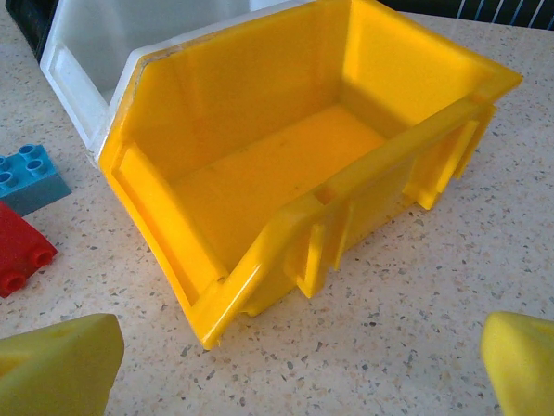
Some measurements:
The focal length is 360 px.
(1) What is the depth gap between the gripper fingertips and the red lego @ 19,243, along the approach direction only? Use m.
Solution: About 0.080 metres, forward only.
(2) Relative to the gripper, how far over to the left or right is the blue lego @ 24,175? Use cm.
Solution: 15.6 centimetres left, roughly.
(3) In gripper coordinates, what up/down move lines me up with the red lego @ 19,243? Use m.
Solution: The gripper should go 0.027 metres down.
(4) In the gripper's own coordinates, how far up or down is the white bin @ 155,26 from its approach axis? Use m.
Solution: The gripper should go 0.067 metres up.
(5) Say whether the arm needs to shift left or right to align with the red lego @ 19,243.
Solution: Left, judging by the image.
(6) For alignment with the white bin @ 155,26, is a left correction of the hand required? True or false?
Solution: true
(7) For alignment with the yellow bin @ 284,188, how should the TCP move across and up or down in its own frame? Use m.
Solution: Go 0.008 metres left and 0.021 metres down.
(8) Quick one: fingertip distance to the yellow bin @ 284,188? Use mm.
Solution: Close to 134 millimetres.
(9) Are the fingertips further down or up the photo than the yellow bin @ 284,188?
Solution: The fingertips are further down in the photo.
